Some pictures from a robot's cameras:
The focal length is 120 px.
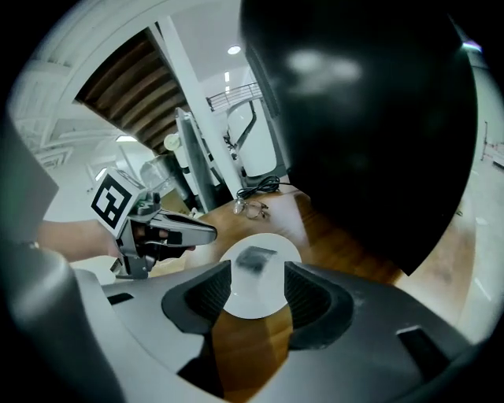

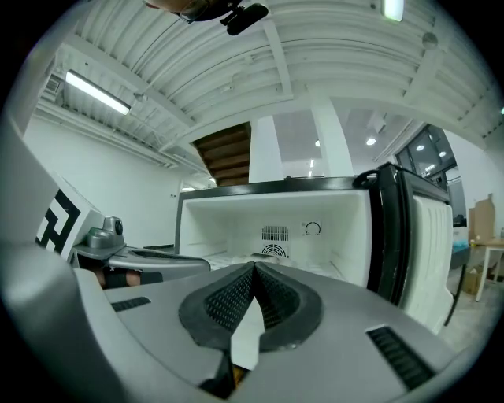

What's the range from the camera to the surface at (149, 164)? 282.9cm
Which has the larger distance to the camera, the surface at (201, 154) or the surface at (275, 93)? the surface at (201, 154)
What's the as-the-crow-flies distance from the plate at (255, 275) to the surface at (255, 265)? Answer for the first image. 2.5cm
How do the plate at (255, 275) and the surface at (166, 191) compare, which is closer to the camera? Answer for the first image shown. the plate at (255, 275)
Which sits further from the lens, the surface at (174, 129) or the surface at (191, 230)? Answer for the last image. the surface at (174, 129)
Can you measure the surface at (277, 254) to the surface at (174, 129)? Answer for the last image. 334.5cm
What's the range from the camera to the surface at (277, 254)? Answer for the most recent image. 39.8cm
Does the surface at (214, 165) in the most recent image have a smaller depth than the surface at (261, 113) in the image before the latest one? no
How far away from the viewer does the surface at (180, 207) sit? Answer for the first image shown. 180.2cm
